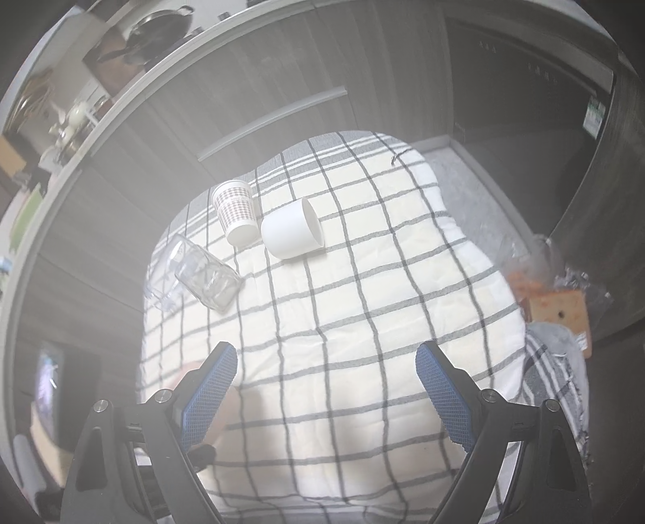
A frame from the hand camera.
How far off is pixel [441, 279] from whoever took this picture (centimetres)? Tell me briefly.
The camera is 26.3 centimetres from pixel [441, 279].
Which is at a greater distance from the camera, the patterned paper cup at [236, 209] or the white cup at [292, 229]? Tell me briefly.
I'd go with the patterned paper cup.
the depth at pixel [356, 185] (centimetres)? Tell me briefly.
36.3 centimetres from the camera.
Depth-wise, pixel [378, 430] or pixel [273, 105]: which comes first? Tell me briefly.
Pixel [378, 430], by the look of it.
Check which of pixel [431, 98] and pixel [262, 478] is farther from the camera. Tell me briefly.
Pixel [431, 98] is further away.
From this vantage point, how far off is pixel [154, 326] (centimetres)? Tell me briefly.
38.0 centimetres or so.
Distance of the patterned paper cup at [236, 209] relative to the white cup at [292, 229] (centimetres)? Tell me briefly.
roughly 12.2 centimetres
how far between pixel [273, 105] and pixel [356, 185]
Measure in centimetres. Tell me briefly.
roughly 58.5 centimetres
